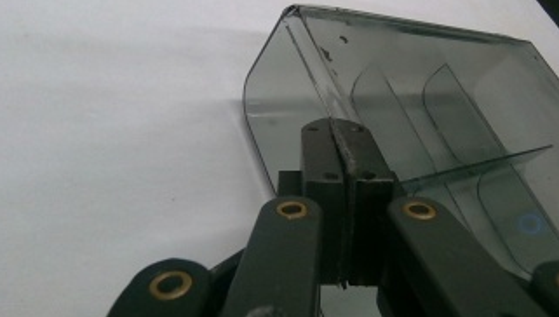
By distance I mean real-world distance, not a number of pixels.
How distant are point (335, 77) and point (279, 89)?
0.029 m

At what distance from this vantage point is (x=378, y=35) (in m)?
0.160

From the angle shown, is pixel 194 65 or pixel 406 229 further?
pixel 194 65

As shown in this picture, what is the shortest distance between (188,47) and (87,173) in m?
0.071

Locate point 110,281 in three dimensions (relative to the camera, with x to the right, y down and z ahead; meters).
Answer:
(-0.046, 0.034, 0.106)

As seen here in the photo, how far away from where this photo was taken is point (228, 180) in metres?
0.139

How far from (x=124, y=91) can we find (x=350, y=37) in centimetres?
8.8

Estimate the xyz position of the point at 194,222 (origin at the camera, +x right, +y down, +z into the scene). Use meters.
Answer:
(-0.028, 0.021, 0.125)

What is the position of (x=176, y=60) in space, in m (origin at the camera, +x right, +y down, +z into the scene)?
(-0.042, -0.040, 0.155)

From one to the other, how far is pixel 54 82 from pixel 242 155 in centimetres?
6.8

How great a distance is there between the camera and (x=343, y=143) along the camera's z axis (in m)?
0.093

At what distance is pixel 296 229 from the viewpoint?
68 millimetres

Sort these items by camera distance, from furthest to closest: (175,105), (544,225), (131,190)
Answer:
(544,225) → (175,105) → (131,190)

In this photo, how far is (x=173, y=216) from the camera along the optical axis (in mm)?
123

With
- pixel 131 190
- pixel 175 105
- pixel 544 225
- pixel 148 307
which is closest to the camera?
pixel 148 307

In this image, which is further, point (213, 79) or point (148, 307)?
point (213, 79)

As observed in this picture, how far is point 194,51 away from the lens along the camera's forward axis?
0.529 ft

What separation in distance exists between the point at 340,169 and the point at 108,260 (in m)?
0.071

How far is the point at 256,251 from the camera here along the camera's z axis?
0.207 ft

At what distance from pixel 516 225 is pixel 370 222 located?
0.505 ft

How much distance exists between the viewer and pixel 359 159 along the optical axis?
86 millimetres

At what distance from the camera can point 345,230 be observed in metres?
0.081

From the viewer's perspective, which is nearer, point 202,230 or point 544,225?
point 202,230
